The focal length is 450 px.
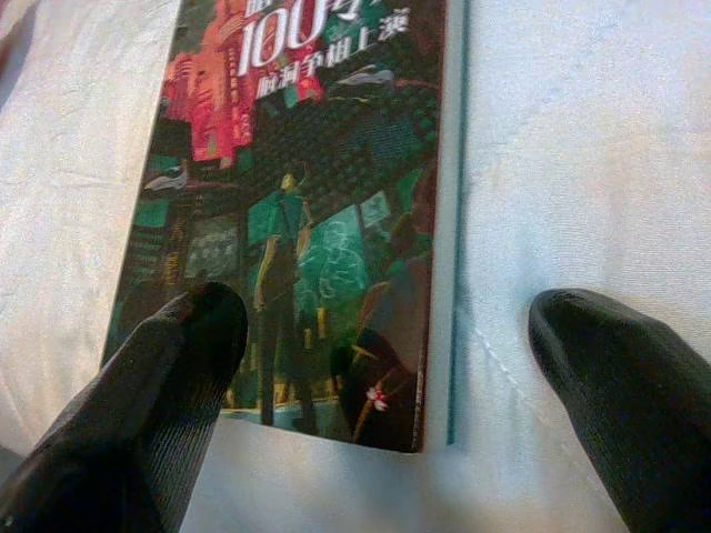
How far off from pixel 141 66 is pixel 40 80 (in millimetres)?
175

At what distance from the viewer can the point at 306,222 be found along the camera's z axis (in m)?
0.134

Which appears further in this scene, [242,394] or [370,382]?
[242,394]

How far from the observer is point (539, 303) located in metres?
0.096

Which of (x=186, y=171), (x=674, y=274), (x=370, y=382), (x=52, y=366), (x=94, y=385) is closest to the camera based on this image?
(x=94, y=385)

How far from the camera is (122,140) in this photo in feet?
0.812

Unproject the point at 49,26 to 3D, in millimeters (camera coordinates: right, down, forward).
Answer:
(-282, -220, 418)

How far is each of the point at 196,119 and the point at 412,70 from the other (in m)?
0.099

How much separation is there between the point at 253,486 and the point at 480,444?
79mm

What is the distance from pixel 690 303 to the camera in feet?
0.276

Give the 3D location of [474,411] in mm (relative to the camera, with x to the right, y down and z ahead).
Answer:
(28, 34, 104)

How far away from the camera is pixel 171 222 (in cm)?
17.5

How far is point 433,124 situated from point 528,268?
44 mm

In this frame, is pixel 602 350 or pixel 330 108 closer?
pixel 602 350

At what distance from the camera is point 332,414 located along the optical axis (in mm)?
114

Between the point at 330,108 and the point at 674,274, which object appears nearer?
the point at 674,274

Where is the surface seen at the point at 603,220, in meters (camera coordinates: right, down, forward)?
(0.054, -0.009, 0.096)

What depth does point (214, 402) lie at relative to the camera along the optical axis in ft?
0.281

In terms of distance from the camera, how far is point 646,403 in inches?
2.64

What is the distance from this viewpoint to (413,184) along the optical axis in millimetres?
116

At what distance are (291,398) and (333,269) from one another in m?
0.037

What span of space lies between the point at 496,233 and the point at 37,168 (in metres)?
0.326

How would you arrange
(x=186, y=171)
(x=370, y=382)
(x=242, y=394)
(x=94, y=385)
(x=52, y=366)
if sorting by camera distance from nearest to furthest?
(x=94, y=385), (x=370, y=382), (x=242, y=394), (x=186, y=171), (x=52, y=366)
